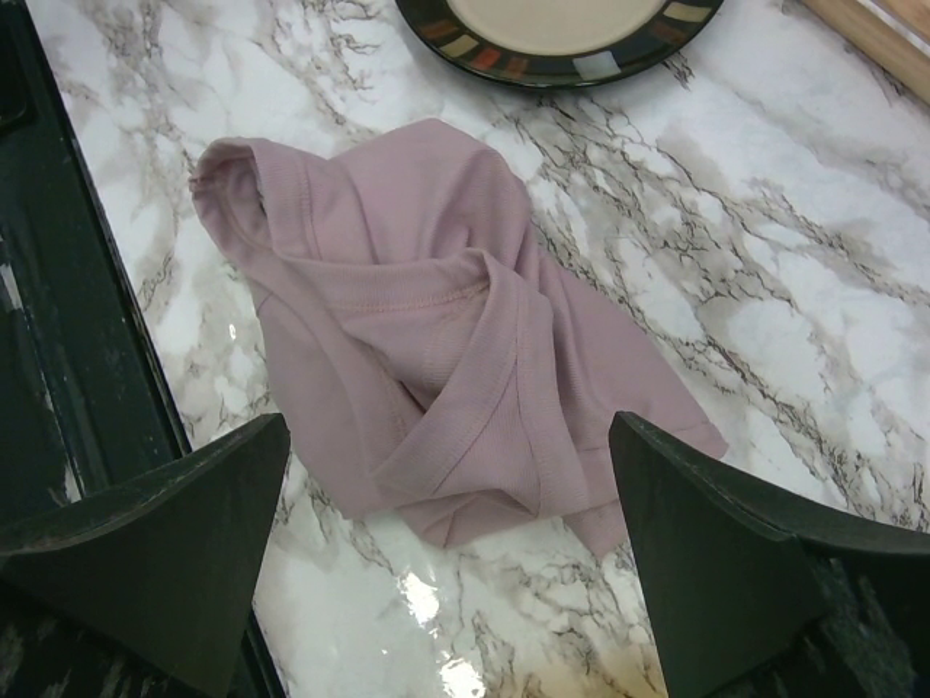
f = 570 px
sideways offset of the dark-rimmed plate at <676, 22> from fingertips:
134 mm to the right
